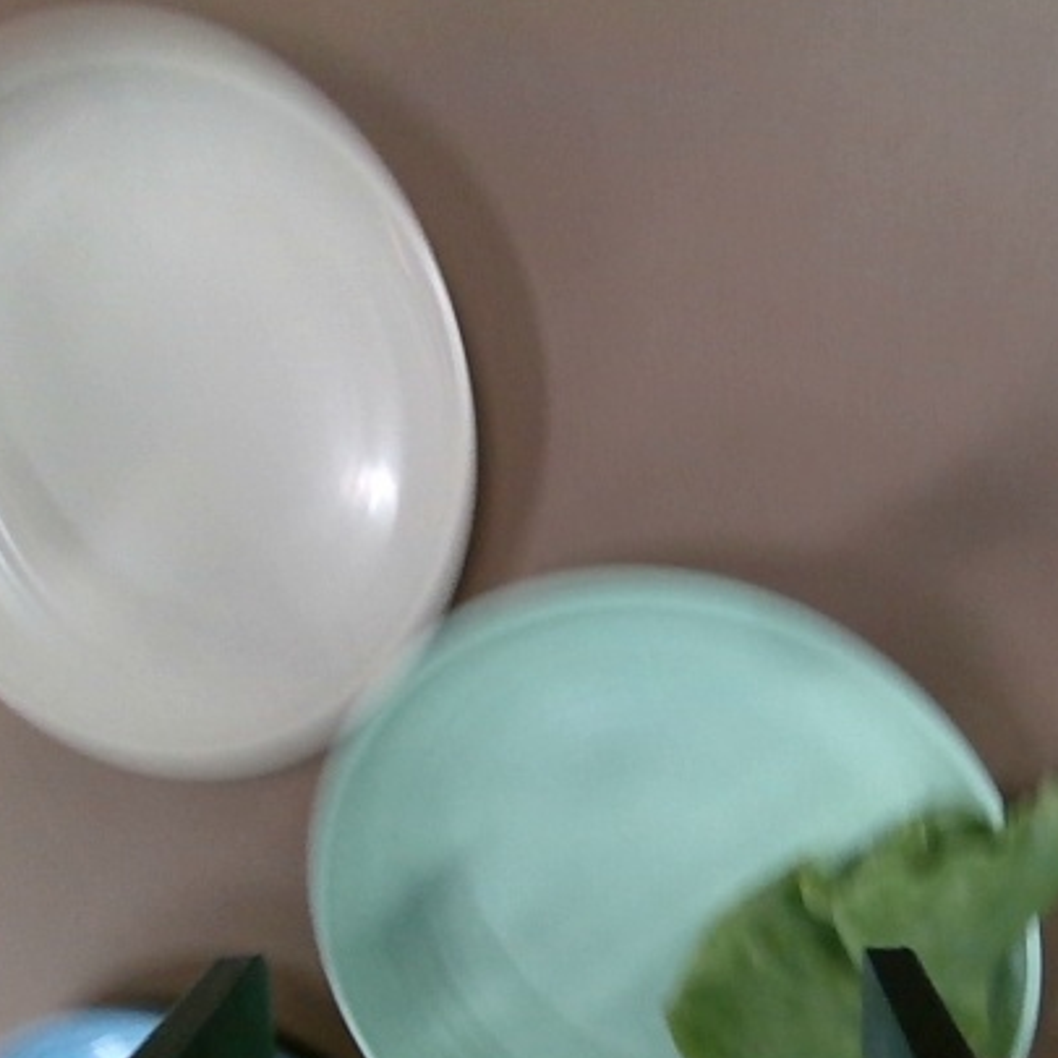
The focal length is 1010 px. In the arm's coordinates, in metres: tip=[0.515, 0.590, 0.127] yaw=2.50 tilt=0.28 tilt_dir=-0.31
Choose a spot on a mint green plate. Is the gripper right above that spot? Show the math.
Mint green plate: at (612, 748)
Going straight down, the gripper lands at: (711, 725)
Gap right in the image: about -0.028 m
Gap up in the image: about -0.010 m
Image right, in the arm's axes = (cos(yaw), sin(yaw)) = (cos(2.50), sin(2.50)) = (-0.801, 0.598)
Image up, in the arm's axes = (-sin(yaw), cos(yaw)) = (-0.598, -0.801)
Move = gap right * image right + gap up * image up = -0.028 * (-0.801, 0.598) + (-0.010) * (-0.598, -0.801) = (0.028, -0.009) m
Goal = tip + move = (0.515, 0.590) + (0.028, -0.009) = (0.543, 0.581) m
Distance to move = sqrt(0.028^2 + (-0.009)^2) = 0.029 m
Lined up (within 0.02 m)? 0.029 >= 0.02, so no
